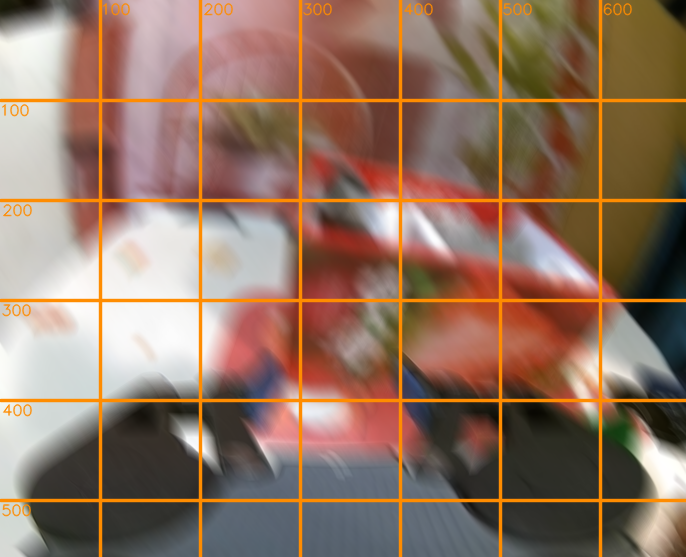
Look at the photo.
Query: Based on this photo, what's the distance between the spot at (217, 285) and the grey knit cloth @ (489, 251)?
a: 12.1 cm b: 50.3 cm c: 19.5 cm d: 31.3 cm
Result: d
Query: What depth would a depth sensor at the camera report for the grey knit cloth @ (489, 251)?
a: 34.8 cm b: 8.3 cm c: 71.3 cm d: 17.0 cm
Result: a
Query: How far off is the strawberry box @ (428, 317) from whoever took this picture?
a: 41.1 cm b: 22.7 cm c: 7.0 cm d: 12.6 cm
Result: b
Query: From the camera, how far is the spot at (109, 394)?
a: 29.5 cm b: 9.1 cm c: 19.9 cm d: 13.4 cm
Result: c
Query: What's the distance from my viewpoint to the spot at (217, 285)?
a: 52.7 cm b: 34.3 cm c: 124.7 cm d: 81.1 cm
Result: b
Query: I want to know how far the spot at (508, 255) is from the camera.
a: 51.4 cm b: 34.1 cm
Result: b
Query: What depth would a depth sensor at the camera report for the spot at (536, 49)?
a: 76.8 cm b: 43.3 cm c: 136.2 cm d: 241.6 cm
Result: b
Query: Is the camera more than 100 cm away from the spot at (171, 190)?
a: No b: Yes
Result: a
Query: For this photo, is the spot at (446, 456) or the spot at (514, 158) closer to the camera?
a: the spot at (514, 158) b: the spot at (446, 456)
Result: b
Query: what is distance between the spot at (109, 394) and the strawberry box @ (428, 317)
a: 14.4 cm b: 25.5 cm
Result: b
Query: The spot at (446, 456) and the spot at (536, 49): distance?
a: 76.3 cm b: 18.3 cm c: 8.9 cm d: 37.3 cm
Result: a
